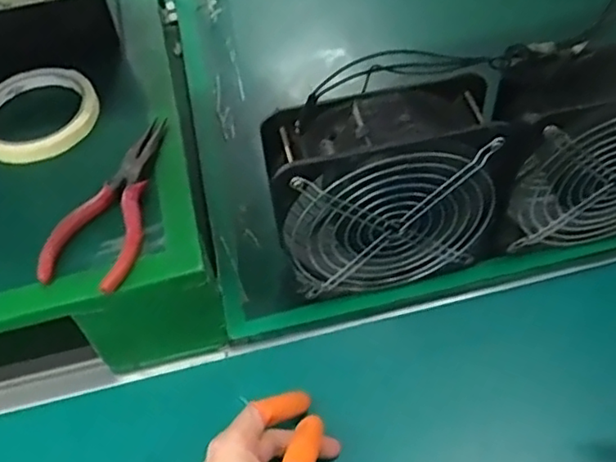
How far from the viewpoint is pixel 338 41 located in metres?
0.90

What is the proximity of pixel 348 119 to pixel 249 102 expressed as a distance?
0.830 feet

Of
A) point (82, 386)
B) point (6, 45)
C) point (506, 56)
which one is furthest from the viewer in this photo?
point (6, 45)

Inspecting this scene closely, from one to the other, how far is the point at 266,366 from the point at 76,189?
20.7 cm

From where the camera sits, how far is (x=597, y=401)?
441 mm

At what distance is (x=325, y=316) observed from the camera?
0.48 metres

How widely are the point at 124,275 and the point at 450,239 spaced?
8.63 inches

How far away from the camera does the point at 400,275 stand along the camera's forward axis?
1.522 ft

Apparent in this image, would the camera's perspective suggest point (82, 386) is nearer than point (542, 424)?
No

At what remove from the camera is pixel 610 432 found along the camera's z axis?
0.42 m

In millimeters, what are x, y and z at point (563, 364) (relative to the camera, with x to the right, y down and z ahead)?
(188, 98, 467)

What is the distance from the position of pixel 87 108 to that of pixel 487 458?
1.248ft

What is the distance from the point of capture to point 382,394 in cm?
45.6

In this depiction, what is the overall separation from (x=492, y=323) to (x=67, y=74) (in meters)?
0.38

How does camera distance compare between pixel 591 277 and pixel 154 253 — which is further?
pixel 591 277

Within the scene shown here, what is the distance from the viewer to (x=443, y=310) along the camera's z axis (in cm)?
48.5

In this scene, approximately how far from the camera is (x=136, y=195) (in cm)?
43.3

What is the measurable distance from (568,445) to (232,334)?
0.806 ft

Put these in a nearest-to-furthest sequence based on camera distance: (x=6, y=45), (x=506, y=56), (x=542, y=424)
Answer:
(x=506, y=56)
(x=542, y=424)
(x=6, y=45)

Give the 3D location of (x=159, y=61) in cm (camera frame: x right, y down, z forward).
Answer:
(-12.6, -14.3, 55.1)

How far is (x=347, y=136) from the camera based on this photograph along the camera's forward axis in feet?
1.26

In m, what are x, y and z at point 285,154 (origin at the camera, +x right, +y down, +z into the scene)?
(-0.014, -0.047, 0.395)

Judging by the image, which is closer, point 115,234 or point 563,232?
point 115,234
